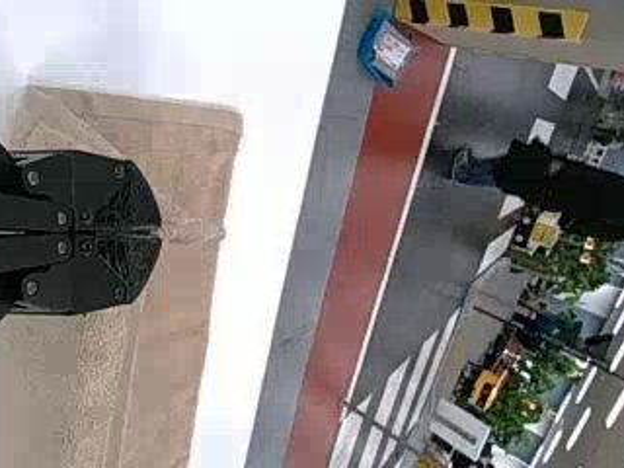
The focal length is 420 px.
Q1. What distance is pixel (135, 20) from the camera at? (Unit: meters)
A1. 0.28

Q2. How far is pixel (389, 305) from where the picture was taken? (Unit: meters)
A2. 3.67

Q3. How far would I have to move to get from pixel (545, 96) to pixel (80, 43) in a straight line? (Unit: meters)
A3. 6.57

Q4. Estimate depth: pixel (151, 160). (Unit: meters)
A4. 0.32

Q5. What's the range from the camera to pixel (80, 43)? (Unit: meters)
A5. 0.26

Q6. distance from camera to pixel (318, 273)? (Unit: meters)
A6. 2.38

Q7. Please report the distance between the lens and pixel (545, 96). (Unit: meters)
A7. 5.69

